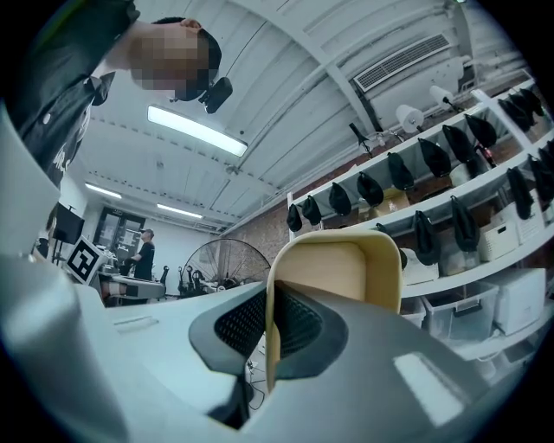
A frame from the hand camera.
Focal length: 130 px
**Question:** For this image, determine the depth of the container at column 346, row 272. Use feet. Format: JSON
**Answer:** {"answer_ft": 0.4}

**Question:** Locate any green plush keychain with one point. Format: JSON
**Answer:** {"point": null}

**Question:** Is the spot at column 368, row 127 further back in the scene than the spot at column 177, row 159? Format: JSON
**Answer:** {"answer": false}

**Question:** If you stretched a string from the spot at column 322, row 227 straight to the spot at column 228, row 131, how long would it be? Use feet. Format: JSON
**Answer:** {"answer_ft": 5.9}

